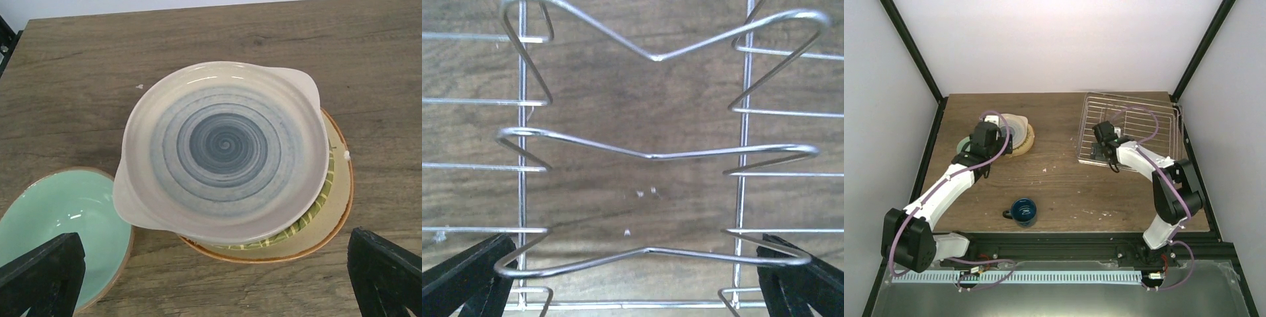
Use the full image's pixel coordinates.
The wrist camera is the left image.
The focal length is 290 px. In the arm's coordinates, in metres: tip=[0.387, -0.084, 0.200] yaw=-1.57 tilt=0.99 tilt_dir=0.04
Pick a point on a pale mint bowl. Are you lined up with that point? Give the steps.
Pale mint bowl: pixel (51, 222)
Going straight down, the gripper lands at: (228, 293)
Offset right in the image: about -0.162 m
Offset up in the image: about 0.056 m
Image right, in the arm's axes = (cos(yaw), sin(yaw)) = (cos(-1.57), sin(-1.57)) = (0.001, -1.000)
Image up, in the arm's axes = (-sin(yaw), cos(yaw)) = (1.000, 0.001)
Move = offset right * image right + offset up * image up = -0.162 * (0.001, -1.000) + 0.056 * (1.000, 0.001) = (0.056, 0.162) m
Target = tip + move = (0.387, -0.084) + (0.056, 0.162) = (0.443, 0.078) m
Length of the move = sqrt(0.056^2 + 0.162^2) = 0.171 m
Lined up (within 0.02 m)? 0.171 >= 0.02, so no
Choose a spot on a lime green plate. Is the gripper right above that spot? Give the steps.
Lime green plate: pixel (318, 206)
Going straight down, the gripper lands at: (228, 293)
Offset right in the image: about 0.079 m
Offset up in the image: about 0.061 m
Image right, in the arm's axes = (cos(yaw), sin(yaw)) = (cos(-1.57), sin(-1.57)) = (0.001, -1.000)
Image up, in the arm's axes = (-sin(yaw), cos(yaw)) = (1.000, 0.001)
Move = offset right * image right + offset up * image up = 0.079 * (0.001, -1.000) + 0.061 * (1.000, 0.001) = (0.061, -0.079) m
Target = tip + move = (0.387, -0.084) + (0.061, -0.079) = (0.448, -0.163) m
Length of the move = sqrt(0.061^2 + (-0.079)^2) = 0.100 m
Lined up (within 0.02 m)? 0.100 >= 0.02, so no
